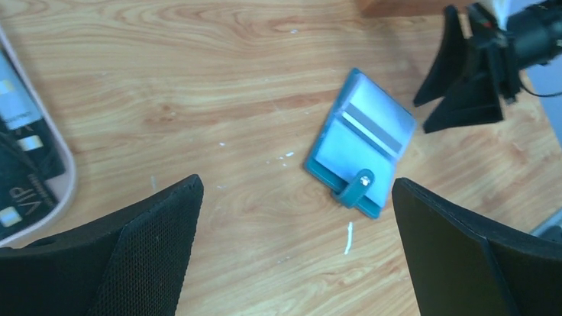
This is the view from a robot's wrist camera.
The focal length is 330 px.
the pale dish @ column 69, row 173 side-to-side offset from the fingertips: 16.6 centimeters left
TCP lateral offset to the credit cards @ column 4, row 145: 19.4 centimeters left
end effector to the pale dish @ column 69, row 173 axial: 4.8 centimeters
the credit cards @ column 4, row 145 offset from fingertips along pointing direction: 5.0 centimeters
